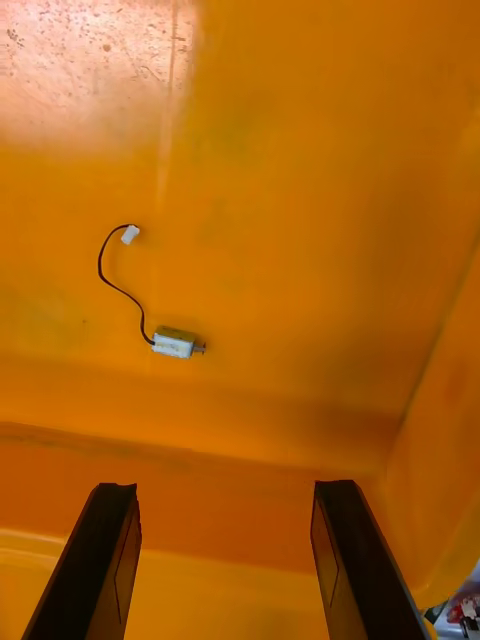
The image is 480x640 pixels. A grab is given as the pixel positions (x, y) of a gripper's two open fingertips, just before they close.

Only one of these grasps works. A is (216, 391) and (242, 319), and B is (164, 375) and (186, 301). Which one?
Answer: B

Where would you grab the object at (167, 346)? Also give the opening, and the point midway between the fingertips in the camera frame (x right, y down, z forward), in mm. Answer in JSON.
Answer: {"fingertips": [[169, 366], [181, 313]], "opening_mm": 34, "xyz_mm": [-30, 16, 214]}

